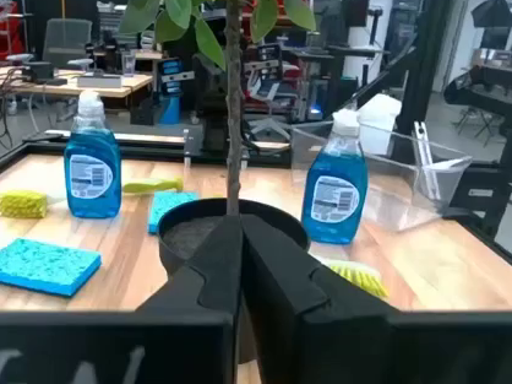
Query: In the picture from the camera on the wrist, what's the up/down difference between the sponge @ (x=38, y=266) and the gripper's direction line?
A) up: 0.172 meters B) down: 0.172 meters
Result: B) down: 0.172 meters
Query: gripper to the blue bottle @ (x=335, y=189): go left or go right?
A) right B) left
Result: A) right
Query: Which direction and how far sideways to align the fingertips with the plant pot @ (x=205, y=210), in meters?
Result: left: 0.012 meters
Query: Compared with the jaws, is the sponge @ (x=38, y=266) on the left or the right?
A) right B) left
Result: B) left
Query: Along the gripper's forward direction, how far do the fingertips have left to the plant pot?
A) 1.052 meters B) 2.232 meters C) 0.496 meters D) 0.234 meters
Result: D) 0.234 meters
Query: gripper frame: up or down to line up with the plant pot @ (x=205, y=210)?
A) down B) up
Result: A) down
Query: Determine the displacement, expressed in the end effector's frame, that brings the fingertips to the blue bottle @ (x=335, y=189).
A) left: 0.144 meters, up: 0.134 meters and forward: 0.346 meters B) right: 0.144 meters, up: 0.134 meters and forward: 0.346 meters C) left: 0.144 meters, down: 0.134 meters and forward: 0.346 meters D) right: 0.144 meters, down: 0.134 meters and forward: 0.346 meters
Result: D) right: 0.144 meters, down: 0.134 meters and forward: 0.346 meters
